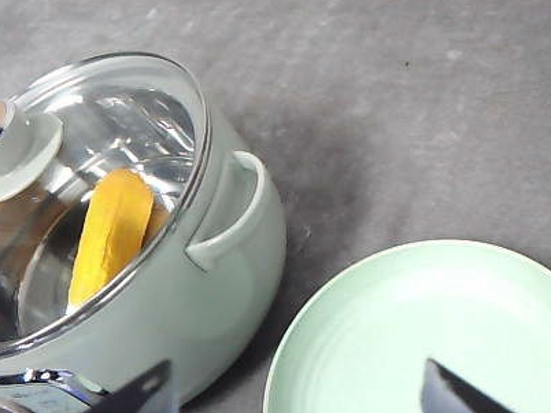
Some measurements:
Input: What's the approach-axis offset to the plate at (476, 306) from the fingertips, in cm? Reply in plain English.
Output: Projected onto the approach axis, the distance from the fingertips to the plate at (476, 306) comes to 23 centimetres.
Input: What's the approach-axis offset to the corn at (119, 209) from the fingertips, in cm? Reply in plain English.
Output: Projected onto the approach axis, the distance from the fingertips to the corn at (119, 209) comes to 32 centimetres.
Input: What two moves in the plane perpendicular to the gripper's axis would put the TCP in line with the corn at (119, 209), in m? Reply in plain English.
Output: In the end effector's frame, pointing the fingers straight at the corn at (119, 209) calls for a shift of 0.13 metres left and 0.06 metres down.
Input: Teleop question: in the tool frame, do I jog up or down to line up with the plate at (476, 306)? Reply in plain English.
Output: To aim directly at the plate at (476, 306), the end effector must shift, in its own frame, down.
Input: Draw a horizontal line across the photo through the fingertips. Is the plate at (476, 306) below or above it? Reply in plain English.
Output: In the photo, the plate at (476, 306) is above the fingertips.
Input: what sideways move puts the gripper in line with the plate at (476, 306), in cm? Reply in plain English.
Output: The arm's lateral step to align the jaws with the plate at (476, 306) is 11 centimetres right.
